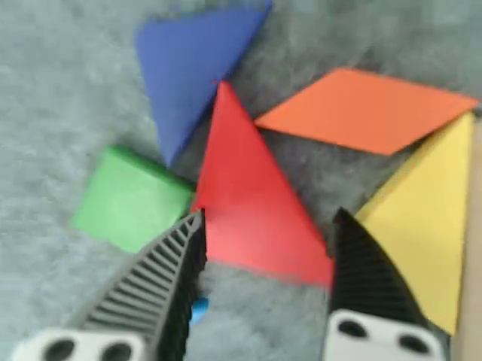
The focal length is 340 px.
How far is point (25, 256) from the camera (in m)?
0.142
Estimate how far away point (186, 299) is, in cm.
9.6
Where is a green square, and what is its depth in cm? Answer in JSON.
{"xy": [129, 198], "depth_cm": 12.0}
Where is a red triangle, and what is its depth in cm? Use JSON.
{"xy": [252, 207], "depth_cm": 11.8}
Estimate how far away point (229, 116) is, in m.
0.108
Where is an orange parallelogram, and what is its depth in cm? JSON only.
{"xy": [365, 109], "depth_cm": 10.8}
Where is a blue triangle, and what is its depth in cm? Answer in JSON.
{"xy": [189, 61], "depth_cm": 10.7}
